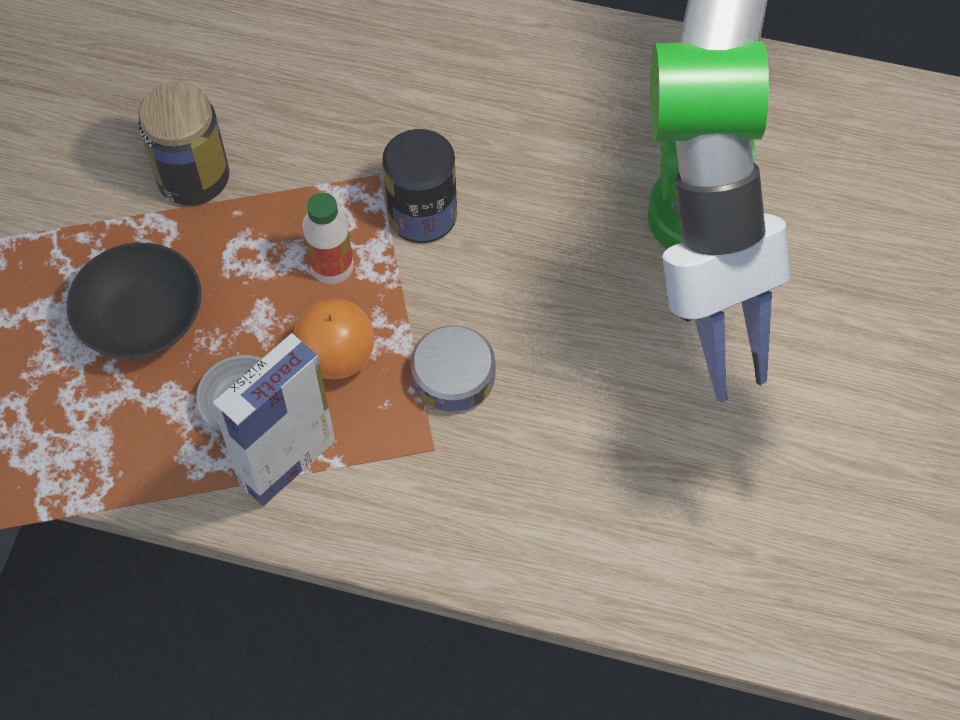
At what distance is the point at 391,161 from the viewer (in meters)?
1.684

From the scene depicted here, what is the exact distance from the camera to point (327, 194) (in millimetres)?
1659

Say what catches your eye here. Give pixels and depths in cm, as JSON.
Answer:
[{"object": "bottle", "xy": [327, 239], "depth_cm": 167.0}, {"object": "bowl", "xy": [134, 300], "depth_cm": 173.1}]

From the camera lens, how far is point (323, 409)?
5.193ft

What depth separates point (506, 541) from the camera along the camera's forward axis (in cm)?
160.3

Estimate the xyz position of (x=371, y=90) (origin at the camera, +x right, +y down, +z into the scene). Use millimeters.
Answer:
(-122, -303, 1865)

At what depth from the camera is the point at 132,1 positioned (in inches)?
76.01

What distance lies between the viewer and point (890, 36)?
3.083m

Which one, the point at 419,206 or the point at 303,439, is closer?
the point at 303,439

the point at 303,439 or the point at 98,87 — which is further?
the point at 98,87

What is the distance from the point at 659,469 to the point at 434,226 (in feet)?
1.147

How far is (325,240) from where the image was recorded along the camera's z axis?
167.1cm

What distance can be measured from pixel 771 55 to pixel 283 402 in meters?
0.740

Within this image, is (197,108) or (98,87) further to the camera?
(98,87)

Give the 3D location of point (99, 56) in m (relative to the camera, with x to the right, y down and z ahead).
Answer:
(-0.434, -0.346, 1.893)

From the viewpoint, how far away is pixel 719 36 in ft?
4.317

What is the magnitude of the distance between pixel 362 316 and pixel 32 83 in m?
0.523

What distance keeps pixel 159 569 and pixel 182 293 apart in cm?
97.5
